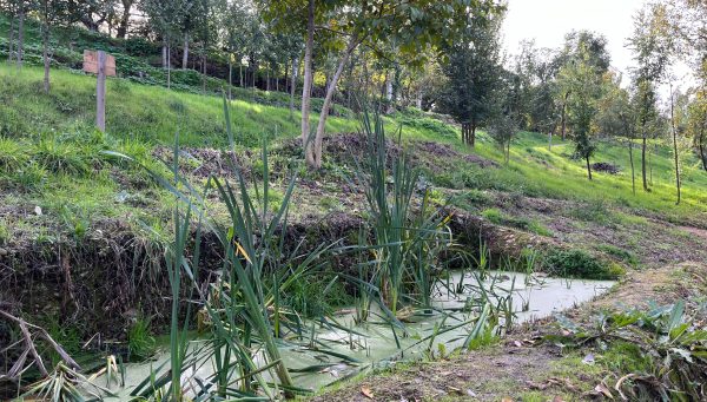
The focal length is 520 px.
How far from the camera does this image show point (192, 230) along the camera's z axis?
3639 millimetres

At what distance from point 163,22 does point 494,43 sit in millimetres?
11577

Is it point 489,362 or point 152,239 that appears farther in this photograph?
point 152,239

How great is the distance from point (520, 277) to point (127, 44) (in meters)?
25.1

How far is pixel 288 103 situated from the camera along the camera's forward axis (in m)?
20.8

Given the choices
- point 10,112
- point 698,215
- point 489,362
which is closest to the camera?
point 489,362

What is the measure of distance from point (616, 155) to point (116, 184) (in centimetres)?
2694

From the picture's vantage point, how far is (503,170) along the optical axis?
12508 millimetres

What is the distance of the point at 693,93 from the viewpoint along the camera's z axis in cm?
1805

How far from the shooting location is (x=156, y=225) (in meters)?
3.55

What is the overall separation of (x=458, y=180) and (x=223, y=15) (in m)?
17.8

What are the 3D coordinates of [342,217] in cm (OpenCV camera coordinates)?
(-10, 15, 471)

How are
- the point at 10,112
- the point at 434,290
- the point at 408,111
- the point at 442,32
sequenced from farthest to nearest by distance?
the point at 408,111 > the point at 10,112 > the point at 442,32 > the point at 434,290

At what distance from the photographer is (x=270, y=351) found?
1.93 m

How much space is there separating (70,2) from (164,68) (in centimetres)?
1057

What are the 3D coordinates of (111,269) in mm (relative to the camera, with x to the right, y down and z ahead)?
(-1461, 412, 3166)

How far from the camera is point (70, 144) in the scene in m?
4.86

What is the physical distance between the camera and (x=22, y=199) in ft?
12.0

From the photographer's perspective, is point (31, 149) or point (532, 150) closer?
point (31, 149)

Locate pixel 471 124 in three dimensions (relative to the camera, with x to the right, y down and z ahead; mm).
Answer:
(3864, -2499, 17125)

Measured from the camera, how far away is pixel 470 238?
5.78m

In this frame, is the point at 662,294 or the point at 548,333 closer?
the point at 548,333

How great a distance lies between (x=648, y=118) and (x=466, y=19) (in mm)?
14255
